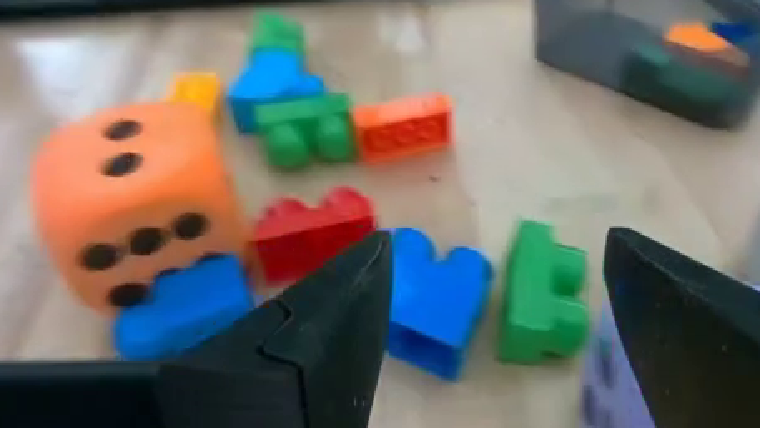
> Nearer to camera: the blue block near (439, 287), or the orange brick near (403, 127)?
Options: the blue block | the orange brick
the blue block
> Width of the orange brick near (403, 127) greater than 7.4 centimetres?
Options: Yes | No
No
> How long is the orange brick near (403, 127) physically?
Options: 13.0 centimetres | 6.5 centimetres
6.5 centimetres
